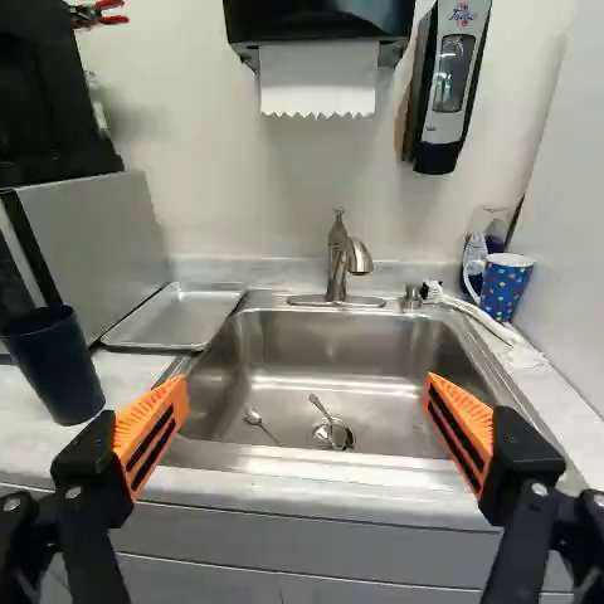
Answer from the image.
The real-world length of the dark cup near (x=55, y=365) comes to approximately 182 mm.
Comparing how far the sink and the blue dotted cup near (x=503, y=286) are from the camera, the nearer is the blue dotted cup.
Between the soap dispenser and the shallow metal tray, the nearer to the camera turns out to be the soap dispenser.
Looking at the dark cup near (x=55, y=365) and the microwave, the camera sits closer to the dark cup.
